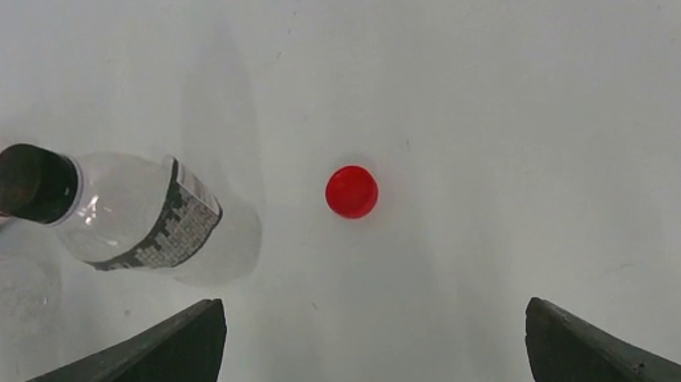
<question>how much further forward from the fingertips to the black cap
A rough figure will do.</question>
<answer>0.07 m</answer>
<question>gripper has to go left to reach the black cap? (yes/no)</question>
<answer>Yes</answer>
